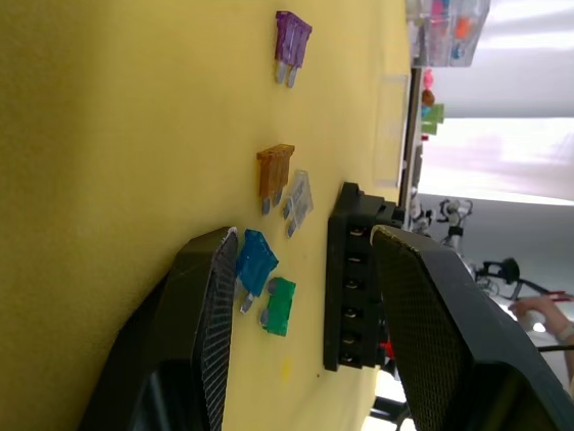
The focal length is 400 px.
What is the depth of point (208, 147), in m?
0.093
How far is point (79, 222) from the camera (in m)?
0.062
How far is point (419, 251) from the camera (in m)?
0.073
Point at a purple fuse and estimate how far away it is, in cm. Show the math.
Location: (294, 31)
Endpoints: (292, 86), (294, 14)
Size in the image = sqrt((294 - 292)^2 + (86 - 14)^2) = 72 px
True size ≈ 2.2 cm
Depth = focal length * true size / size in the image = 400 * 2.2 / 72 = 12.2 cm
